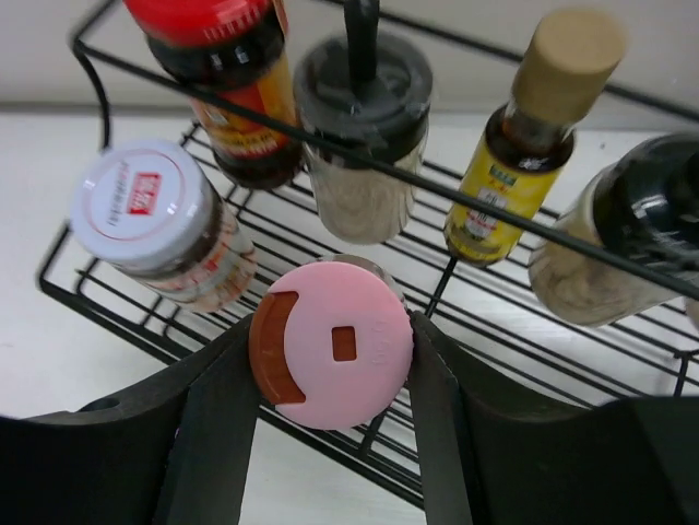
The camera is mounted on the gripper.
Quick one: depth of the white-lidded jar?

7.4 inches

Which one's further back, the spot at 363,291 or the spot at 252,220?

the spot at 252,220

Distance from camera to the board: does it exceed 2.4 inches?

board not visible

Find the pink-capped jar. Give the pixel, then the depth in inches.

333,345, 4.8 inches

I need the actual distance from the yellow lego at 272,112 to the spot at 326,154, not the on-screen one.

not found

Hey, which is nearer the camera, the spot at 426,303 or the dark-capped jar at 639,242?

the dark-capped jar at 639,242

